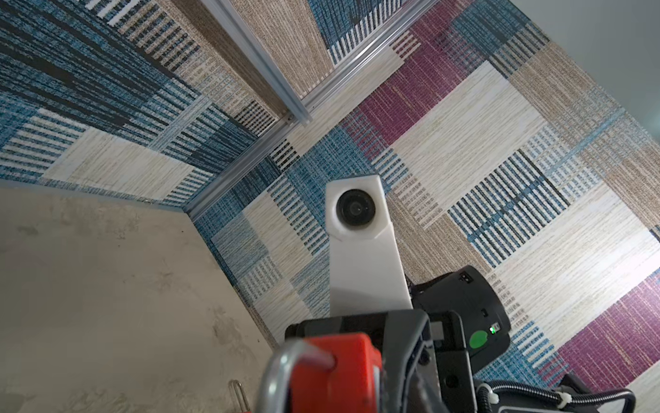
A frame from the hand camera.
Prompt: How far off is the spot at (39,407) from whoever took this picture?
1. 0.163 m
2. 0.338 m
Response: 2

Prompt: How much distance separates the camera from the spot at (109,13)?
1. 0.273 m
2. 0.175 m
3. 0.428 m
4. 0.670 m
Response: 3

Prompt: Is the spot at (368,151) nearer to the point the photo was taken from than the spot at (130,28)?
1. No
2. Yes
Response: 1

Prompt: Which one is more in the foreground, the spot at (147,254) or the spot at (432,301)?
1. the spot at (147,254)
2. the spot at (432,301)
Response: 2

